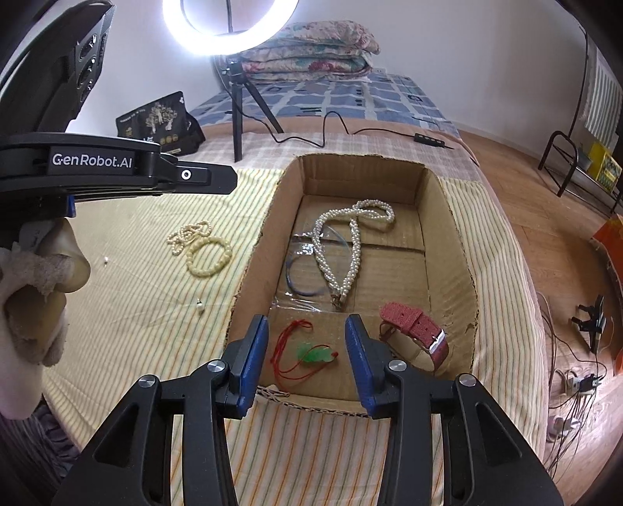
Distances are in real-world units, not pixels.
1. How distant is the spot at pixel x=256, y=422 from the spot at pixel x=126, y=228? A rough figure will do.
Estimated: 14 inches.
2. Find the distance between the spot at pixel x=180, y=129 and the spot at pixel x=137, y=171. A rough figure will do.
Roughly 19 inches.
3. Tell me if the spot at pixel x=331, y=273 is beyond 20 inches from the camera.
no
